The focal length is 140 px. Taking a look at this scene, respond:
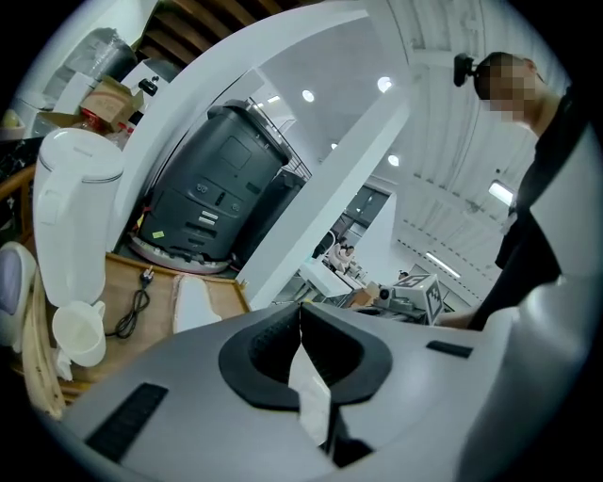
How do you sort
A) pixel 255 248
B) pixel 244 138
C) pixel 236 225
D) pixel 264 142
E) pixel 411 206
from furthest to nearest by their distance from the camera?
pixel 411 206, pixel 255 248, pixel 236 225, pixel 264 142, pixel 244 138

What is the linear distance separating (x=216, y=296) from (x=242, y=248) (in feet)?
2.758

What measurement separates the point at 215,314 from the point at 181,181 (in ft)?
2.120

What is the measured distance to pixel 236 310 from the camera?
38.9cm

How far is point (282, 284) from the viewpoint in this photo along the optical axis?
0.937 m

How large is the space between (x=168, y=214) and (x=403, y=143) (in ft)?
8.516

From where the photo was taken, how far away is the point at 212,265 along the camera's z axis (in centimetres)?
87.7

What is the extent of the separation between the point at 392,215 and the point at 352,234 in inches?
73.45

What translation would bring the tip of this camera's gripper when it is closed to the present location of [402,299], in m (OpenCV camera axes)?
(0.151, 0.045, 0.072)

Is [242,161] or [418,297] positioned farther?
[242,161]

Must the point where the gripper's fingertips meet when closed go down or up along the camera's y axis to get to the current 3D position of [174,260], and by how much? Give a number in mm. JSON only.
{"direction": "down", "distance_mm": 81}

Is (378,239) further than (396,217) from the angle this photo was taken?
Yes

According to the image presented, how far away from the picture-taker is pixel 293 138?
4755mm

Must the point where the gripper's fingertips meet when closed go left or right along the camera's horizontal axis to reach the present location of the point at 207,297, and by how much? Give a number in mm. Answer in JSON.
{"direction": "left", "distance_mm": 259}

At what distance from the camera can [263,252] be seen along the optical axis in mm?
895

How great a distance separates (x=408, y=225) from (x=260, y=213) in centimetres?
417.2

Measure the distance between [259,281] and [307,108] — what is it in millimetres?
5252

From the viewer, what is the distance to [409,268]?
4374 millimetres

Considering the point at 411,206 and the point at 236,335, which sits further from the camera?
the point at 411,206

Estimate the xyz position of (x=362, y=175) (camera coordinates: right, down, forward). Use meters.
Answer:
(0.405, -0.400, 0.839)

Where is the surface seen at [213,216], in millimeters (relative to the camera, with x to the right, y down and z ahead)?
(-497, -115, 738)

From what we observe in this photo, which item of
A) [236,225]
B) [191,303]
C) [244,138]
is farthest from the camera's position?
[236,225]

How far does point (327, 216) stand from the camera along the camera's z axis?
0.837 metres

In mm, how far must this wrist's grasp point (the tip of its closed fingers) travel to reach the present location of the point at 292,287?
1556

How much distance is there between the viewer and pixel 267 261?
0.852m

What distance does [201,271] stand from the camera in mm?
803

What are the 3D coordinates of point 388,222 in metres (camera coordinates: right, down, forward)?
(3.589, -0.580, 5.197)
